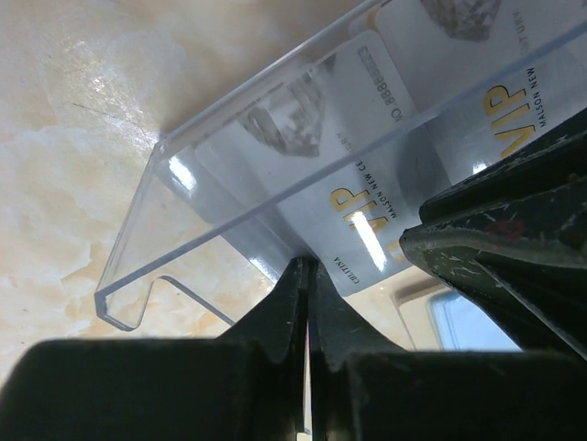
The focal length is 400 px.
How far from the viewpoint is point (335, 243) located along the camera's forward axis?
139 millimetres

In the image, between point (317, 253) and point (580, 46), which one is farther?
point (317, 253)

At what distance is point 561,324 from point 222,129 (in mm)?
97

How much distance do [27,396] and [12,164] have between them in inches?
4.85

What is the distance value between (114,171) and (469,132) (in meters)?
0.115

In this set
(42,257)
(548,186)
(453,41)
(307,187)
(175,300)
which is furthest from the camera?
(175,300)

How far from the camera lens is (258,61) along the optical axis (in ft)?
0.371

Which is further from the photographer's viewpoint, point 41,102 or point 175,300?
point 175,300

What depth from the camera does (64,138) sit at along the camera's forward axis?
12.4 cm

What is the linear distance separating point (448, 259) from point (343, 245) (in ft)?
0.142

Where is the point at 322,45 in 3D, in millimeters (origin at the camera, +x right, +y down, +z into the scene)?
(8, -48, 108)

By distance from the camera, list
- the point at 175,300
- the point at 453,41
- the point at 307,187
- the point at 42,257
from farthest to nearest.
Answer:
the point at 175,300, the point at 42,257, the point at 307,187, the point at 453,41

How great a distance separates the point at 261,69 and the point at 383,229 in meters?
0.066

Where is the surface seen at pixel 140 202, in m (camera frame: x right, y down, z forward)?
(-0.051, -0.006, 0.134)

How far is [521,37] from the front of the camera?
0.103m

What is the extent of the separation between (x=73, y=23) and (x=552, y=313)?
0.133 meters

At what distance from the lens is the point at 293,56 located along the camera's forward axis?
11.1cm

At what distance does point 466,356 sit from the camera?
32 millimetres

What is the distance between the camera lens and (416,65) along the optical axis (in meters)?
0.106

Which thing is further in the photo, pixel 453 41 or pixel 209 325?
pixel 209 325

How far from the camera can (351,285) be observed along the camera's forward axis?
155 millimetres

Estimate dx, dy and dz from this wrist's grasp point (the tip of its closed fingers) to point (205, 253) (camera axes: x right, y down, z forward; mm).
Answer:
(-40, -6, 12)

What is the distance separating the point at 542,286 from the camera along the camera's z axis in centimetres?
8.1

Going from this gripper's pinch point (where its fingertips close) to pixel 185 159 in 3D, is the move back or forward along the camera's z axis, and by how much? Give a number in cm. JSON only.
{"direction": "back", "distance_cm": 2.6}

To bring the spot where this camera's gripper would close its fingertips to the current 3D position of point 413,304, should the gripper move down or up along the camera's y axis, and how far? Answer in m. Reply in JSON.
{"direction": "down", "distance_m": 0.022}

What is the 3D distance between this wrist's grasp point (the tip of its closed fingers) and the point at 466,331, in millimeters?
105

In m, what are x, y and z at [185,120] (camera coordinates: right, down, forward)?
(-0.033, -0.031, 0.123)
